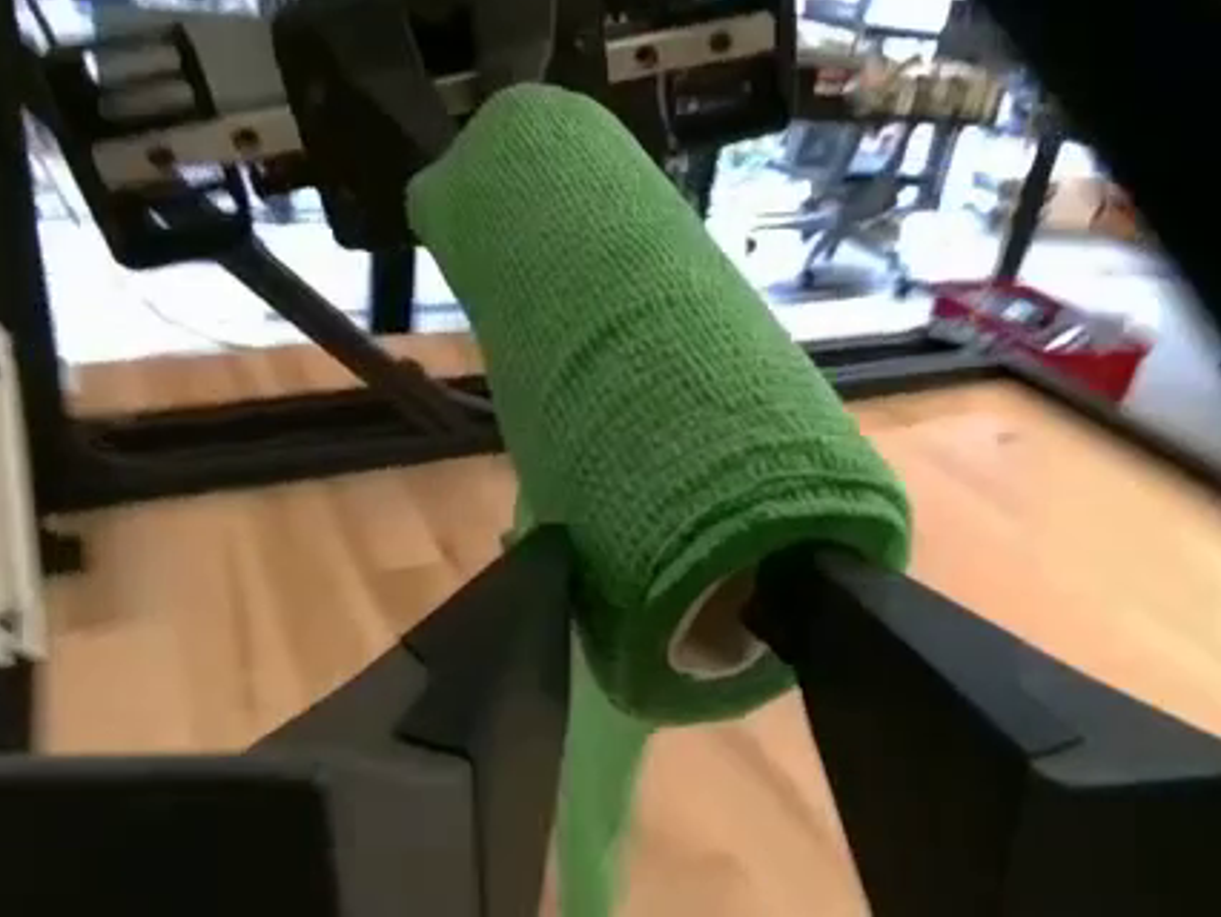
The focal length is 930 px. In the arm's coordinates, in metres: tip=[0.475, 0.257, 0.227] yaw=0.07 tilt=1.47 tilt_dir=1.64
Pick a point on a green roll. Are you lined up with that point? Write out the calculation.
Green roll: pixel (689, 448)
Where the gripper would land if it went straight down: (691, 560)
Offset right in the image ≈ -0.002 m
Offset up in the image ≈ 0.002 m
Image right, in the arm's axes = (cos(yaw), sin(yaw)) = (cos(0.07), sin(0.07)) = (0.998, 0.070)
Image up, in the arm's axes = (-sin(yaw), cos(yaw)) = (-0.070, 0.998)
Move = offset right × image right + offset up × image up = -0.002 × (0.998, 0.070) + 0.002 × (-0.070, 0.998) = (-0.002, 0.002) m
New position = tip + move = (0.475, 0.257) + (-0.002, 0.002) = (0.473, 0.259) m
Length of the move = √((-0.002)² + 0.002²) = 0.003 m
Lined up (within 0.02 m)? 0.003 < 0.02, so yes
